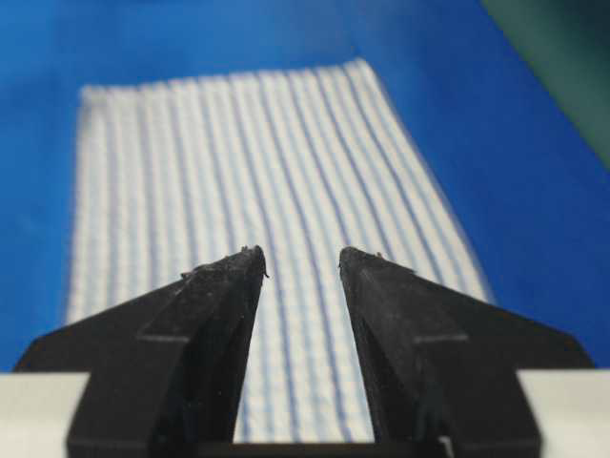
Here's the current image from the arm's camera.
Depth of point <379, 249> from the viewer, in m? Answer in a sentence.
I'd say 0.401 metres.
Give me the depth of the towel at <257, 192>. [m] Tell me briefly.
0.430 metres or so.
Which is the more distant of point <403, 197> and point <514, 35>? Tell me briefly.
Point <514, 35>, I'd say.
Checking: how far is point <405, 155> from my camera right now, in m? Tell me briefly.
About 0.453 metres.
What's the range from the camera to point <269, 236>, in m? Tell me briefly.
Approximately 0.409 metres.
What's the camera's distance to point <391, 110>, in m? Tell me briefly.
Depth: 0.485 metres.
I'd like the distance from the camera to point <262, 234>. [m] Tell me briefly.
Estimated at 0.409 metres.
